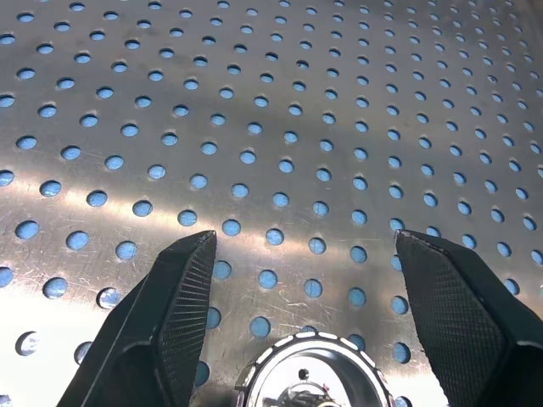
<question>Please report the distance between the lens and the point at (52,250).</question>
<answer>around 11.3 cm</answer>
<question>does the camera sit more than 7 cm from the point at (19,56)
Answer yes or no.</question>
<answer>yes</answer>
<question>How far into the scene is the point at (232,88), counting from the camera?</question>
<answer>around 16.4 cm</answer>
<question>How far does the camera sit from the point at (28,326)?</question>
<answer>around 10.1 cm</answer>
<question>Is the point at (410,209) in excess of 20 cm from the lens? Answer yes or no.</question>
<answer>no</answer>
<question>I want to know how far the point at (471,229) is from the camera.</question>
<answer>around 15.2 cm</answer>
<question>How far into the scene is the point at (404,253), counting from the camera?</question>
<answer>around 9.9 cm</answer>
